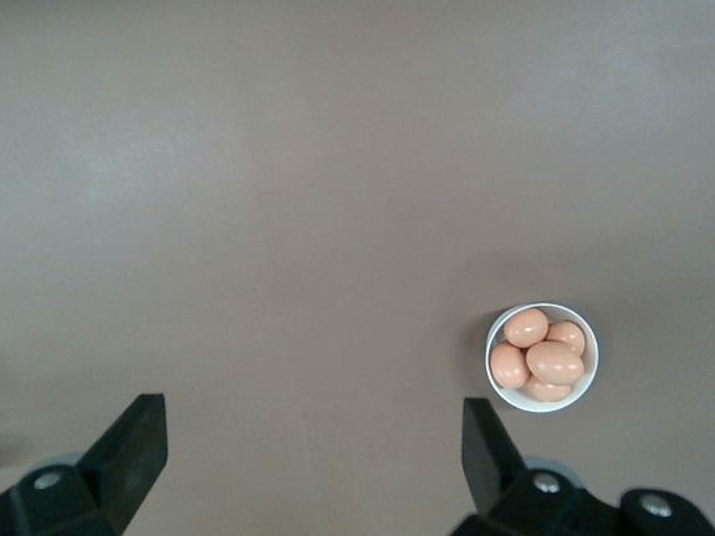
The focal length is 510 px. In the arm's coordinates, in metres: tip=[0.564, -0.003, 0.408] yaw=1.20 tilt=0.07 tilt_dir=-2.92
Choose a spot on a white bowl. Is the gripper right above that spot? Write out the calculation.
White bowl: at (556, 313)
Going straight down, the gripper lands at: (353, 255)
Error right in the image ≈ 0.218 m
Error up in the image ≈ -0.062 m
Image right, in the arm's axes = (cos(yaw), sin(yaw)) = (cos(1.20), sin(1.20)) = (0.362, 0.932)
Image up, in the arm's axes = (-sin(yaw), cos(yaw)) = (-0.932, 0.362)
Move = error right × image right + error up × image up = 0.218 × (0.362, 0.932) + (-0.062) × (-0.932, 0.362) = (0.137, 0.181) m
Goal = tip + move = (0.564, -0.003) + (0.137, 0.181) = (0.701, 0.178) m
Length of the move = √(0.137² + 0.181²) = 0.227 m
Lined up (within 0.02 m)? 0.227 ≥ 0.02, so no
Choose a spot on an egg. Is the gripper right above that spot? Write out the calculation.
Egg: at (527, 327)
Going straight down, the gripper lands at: (353, 255)
Error right in the image ≈ 0.180 m
Error up in the image ≈ -0.072 m
Image right, in the arm's axes = (cos(yaw), sin(yaw)) = (cos(1.20), sin(1.20)) = (0.362, 0.932)
Image up, in the arm's axes = (-sin(yaw), cos(yaw)) = (-0.932, 0.362)
Move = error right × image right + error up × image up = 0.180 × (0.362, 0.932) + (-0.072) × (-0.932, 0.362) = (0.132, 0.142) m
Goal = tip + move = (0.564, -0.003) + (0.132, 0.142) = (0.696, 0.139) m
Length of the move = √(0.132² + 0.142²) = 0.194 m
Lined up (within 0.02 m)? 0.194 ≥ 0.02, so no
